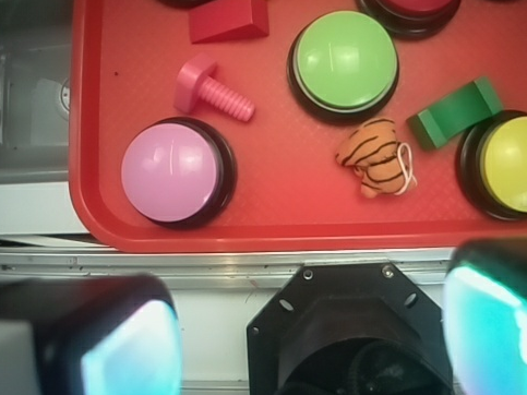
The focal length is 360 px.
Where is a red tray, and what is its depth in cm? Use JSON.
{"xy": [290, 207], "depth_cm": 28.3}
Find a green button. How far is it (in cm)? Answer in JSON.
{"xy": [344, 62], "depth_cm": 25.3}
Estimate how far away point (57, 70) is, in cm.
29.1
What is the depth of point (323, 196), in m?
0.284
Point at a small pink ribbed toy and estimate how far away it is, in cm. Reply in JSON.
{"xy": [208, 91], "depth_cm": 26.2}
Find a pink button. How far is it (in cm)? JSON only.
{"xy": [174, 172], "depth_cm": 25.2}
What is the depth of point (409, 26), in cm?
27.8
